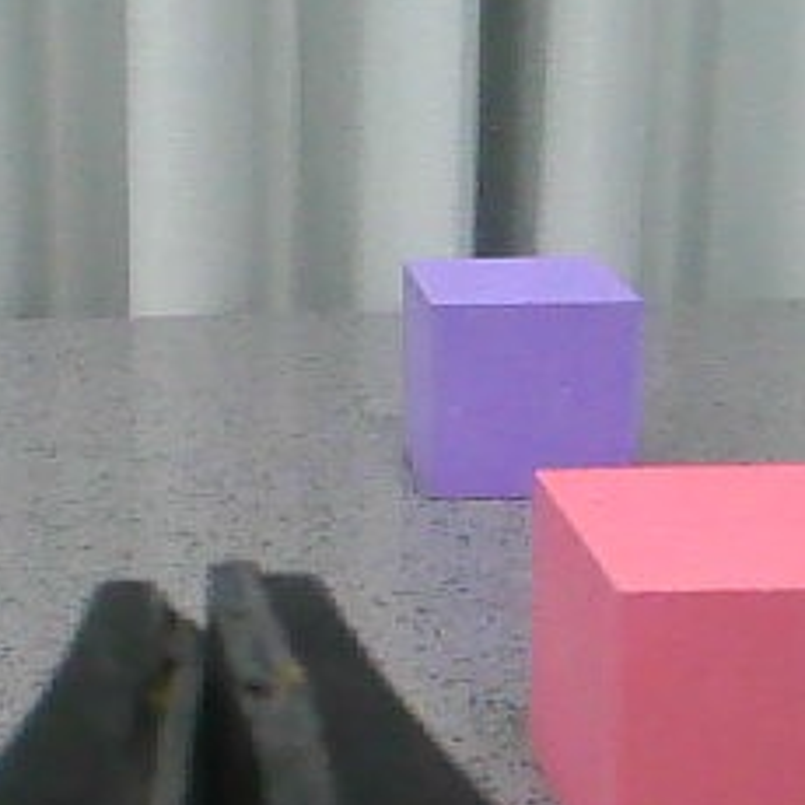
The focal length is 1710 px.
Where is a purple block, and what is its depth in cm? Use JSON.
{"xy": [519, 376], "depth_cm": 49.5}
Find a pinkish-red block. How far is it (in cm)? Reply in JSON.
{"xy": [747, 673], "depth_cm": 29.5}
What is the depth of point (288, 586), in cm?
11.1
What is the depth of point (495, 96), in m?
0.735
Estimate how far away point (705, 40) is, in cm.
73.8
